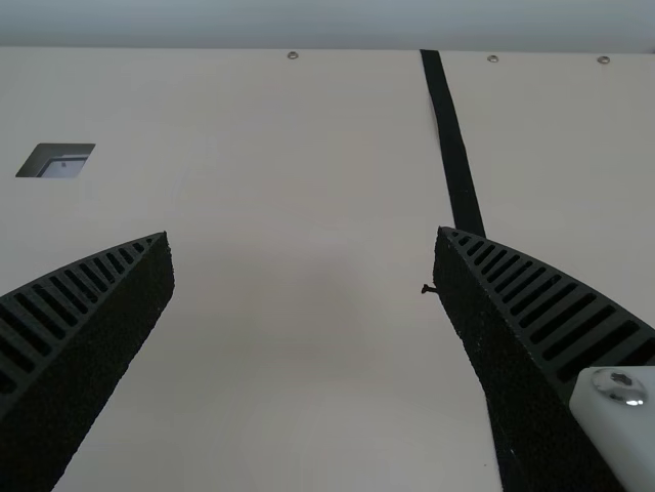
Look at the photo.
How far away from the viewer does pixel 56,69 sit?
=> 20.0 inches
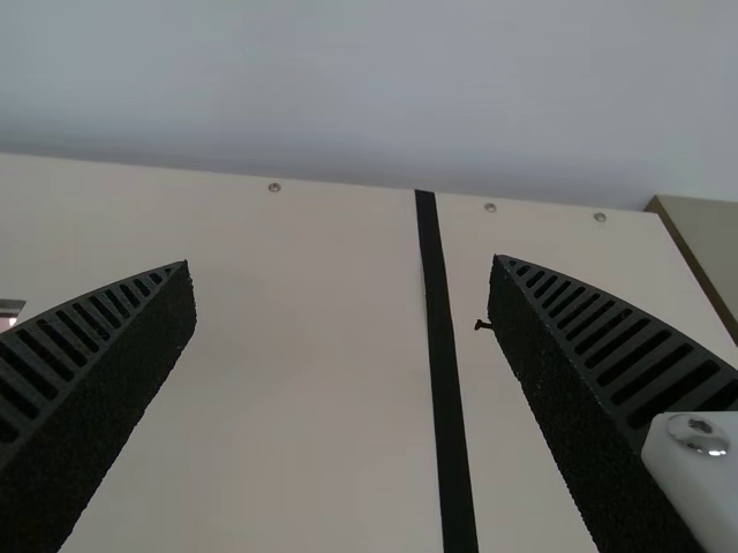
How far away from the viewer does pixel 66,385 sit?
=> 2.9 inches
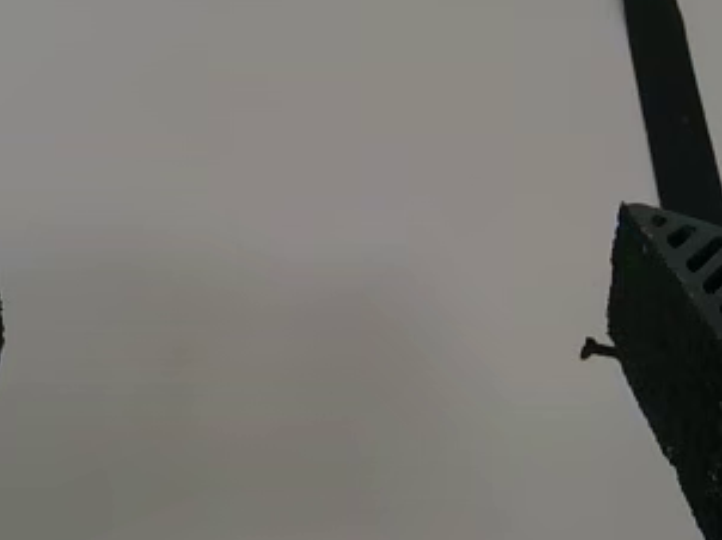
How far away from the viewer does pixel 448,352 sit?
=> 12.3 inches
